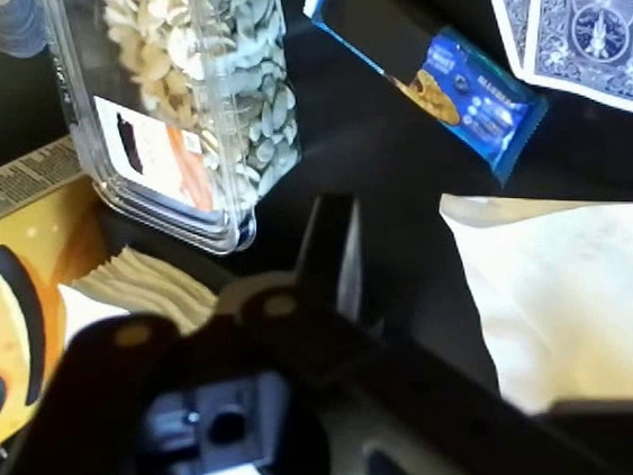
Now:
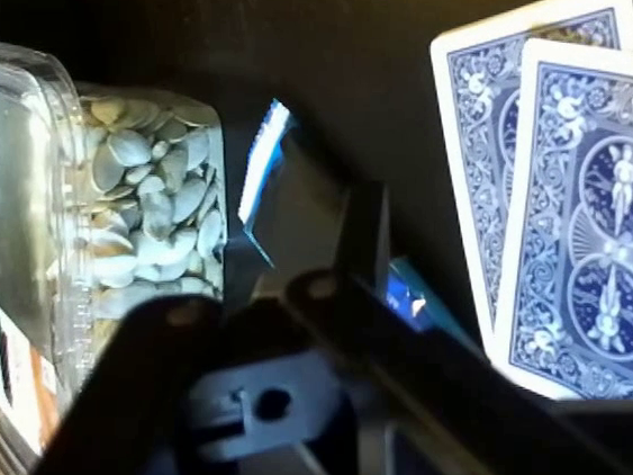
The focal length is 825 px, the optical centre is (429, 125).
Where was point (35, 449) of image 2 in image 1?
[176, 196]
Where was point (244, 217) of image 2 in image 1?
[309, 12]
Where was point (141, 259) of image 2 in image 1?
[239, 53]
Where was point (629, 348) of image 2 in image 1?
[610, 54]
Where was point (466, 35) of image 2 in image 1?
out of view
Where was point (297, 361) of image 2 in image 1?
on the gripper
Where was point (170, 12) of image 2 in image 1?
out of view
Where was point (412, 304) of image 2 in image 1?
[461, 52]
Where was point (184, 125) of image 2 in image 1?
out of view
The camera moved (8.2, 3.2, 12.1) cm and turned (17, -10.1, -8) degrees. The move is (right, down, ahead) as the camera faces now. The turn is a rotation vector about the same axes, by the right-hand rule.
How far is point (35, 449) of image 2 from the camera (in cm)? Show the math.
Match in image 1: (176, 196)
Lens distortion: small
Corrected for the turn = (176, 196) rotated by (-17, 10.1, 8) degrees = (293, 420)
Shift in x = 293 − 35 = 258 px
Pixels from centre = 293 − 429 = -136 px
Depth = (focal length × move right − pixels from centre × move ahead) / shift = (825 × 8.2 − (-136) × 12.1) / 258 = (6765 − (-1645.6)) / 258 = 8410.6 / 258 = 32.6 cm
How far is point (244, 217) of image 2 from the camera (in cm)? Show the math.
Match in image 1: (309, 12)
Lens distortion: small
Corrected for the turn = (309, 12) rotated by (-17, 10.1, 8) degrees = (455, 253)
Shift in x = 455 − 244 = 211 px
Pixels from centre = 455 − 429 = 26 px
Depth = (focal length × move right − pixels from centre × move ahead) / shift = (825 × 8.2 − 26 × 12.1) / 211 = (6765 − 314.6) / 211 = 6450.4 / 211 = 30.6 cm
